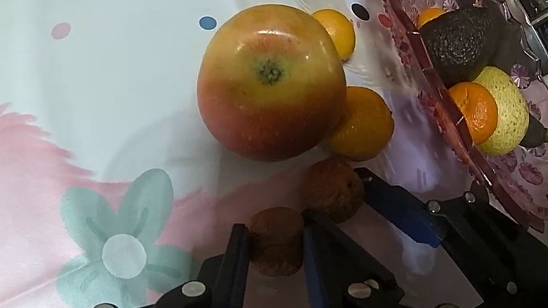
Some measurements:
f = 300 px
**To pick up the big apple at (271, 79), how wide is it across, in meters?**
approximately 0.061 meters

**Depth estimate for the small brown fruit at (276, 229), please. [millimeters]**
approximately 126 millimeters

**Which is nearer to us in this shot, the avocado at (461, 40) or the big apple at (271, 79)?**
the big apple

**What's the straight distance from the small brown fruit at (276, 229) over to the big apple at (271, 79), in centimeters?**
approximately 6.2 centimeters

